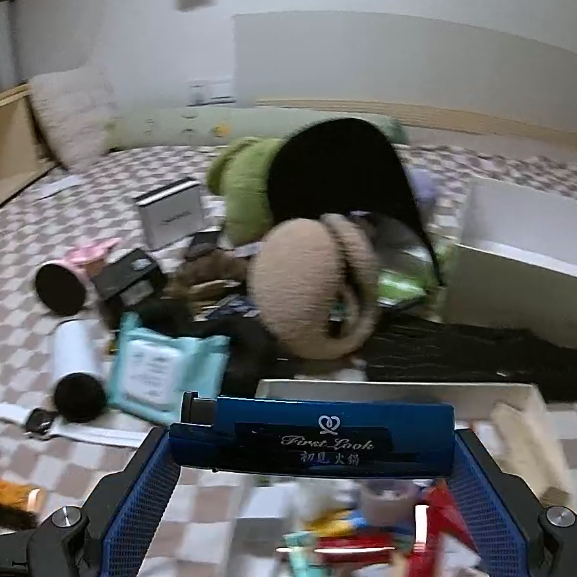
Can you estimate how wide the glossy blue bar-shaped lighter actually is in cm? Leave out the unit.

2.1

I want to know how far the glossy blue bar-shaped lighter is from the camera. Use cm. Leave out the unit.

10.7

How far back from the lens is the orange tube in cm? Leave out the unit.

30.3

